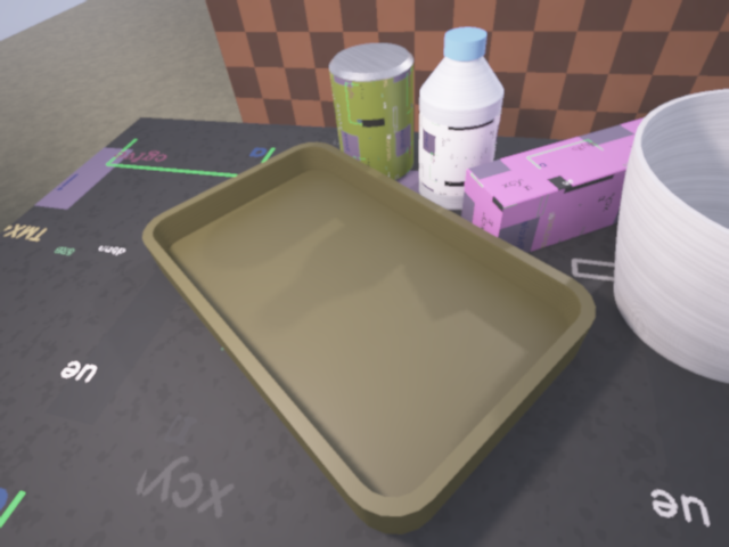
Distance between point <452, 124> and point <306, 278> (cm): 16.6 centimetres
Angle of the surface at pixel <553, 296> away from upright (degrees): 0°
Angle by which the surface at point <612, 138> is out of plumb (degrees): 90°
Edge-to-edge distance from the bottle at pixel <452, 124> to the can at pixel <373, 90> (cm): 1.6 centimetres
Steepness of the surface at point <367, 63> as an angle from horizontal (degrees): 0°
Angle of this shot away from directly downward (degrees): 43°
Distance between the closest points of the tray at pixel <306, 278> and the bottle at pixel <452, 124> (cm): 3.0 centimetres
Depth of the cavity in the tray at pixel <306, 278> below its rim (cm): 2.7 centimetres
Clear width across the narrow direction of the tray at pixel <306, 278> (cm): 17.7 centimetres
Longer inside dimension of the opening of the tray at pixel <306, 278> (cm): 29.4 centimetres
